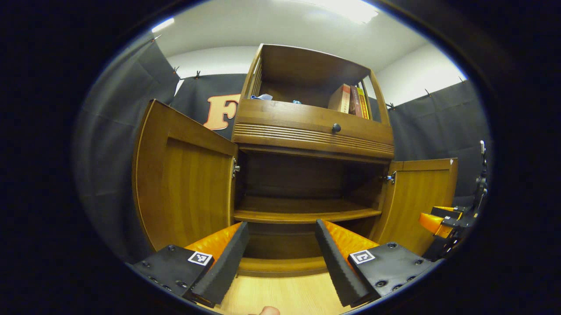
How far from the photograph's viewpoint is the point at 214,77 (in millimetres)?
240

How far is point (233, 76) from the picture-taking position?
0.799 ft
